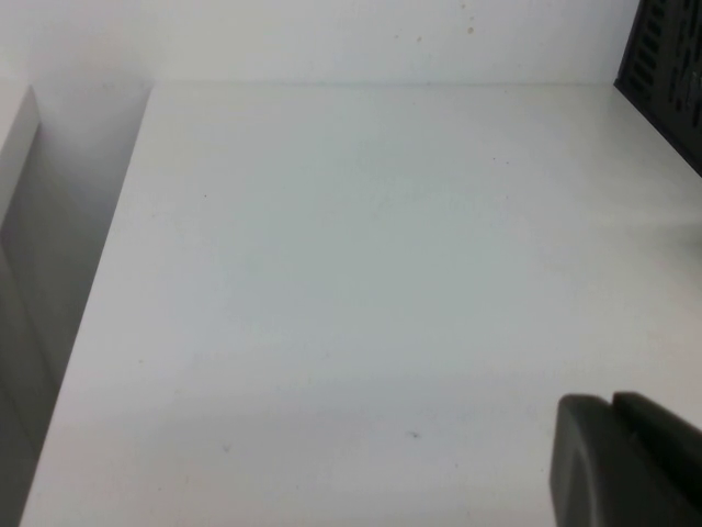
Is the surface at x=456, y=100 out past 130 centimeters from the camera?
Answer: no
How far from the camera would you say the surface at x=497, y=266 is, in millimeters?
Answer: about 393 millimeters
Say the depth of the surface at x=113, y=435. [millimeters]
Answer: about 286 millimeters
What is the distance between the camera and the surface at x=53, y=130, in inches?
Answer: about 22.6 inches
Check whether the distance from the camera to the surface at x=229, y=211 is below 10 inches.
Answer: no
